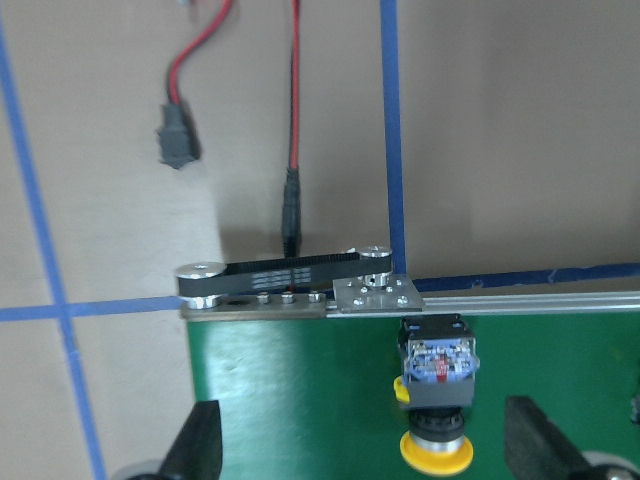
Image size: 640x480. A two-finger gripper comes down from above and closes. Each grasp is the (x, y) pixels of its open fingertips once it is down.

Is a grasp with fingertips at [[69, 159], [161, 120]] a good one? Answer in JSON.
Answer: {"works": false, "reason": "finger_hits_object"}

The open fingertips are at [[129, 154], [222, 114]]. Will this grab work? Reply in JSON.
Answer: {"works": true}

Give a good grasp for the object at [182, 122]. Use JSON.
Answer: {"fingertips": [[144, 141], [208, 127]]}

